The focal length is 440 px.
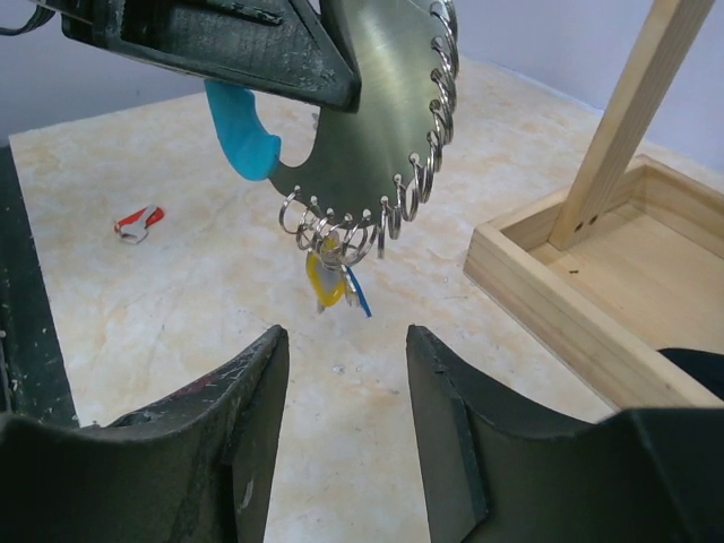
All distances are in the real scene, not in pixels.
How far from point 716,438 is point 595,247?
0.431 meters

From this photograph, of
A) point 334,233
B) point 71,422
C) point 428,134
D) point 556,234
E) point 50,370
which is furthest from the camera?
point 556,234

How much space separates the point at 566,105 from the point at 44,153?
69.8 cm

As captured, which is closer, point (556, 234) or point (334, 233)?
point (334, 233)

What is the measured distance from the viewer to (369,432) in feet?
0.943

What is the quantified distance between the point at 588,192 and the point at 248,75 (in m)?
0.310

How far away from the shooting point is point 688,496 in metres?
0.032

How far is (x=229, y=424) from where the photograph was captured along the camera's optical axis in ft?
0.253

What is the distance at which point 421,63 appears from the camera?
14.7cm

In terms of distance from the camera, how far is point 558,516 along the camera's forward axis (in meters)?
0.051

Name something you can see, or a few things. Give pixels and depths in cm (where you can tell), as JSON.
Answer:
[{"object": "keyring", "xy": [373, 102]}, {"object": "red key", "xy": [137, 222], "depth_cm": 42.5}, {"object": "thin blue key", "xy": [359, 292]}]

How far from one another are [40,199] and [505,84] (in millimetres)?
652

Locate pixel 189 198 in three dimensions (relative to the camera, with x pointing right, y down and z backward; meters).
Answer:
(-0.180, -0.080, -0.461)

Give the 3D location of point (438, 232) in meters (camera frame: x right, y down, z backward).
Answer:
(0.075, -0.042, -0.434)

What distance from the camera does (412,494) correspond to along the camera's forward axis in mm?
260

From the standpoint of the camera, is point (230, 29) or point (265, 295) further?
point (265, 295)

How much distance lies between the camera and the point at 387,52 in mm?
151

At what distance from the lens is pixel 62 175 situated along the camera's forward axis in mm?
485
